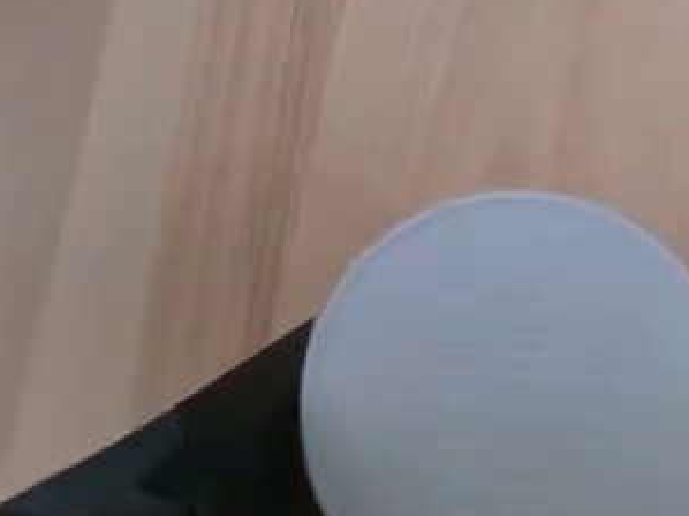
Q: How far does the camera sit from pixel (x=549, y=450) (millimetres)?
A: 73 mm
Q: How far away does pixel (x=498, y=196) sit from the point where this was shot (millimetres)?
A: 76 mm
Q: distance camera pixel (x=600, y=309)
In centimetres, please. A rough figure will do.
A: 7 cm
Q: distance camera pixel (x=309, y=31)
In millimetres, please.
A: 144 mm
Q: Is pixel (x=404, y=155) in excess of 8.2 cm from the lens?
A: yes
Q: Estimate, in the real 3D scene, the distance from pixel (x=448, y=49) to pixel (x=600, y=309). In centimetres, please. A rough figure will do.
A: 8 cm
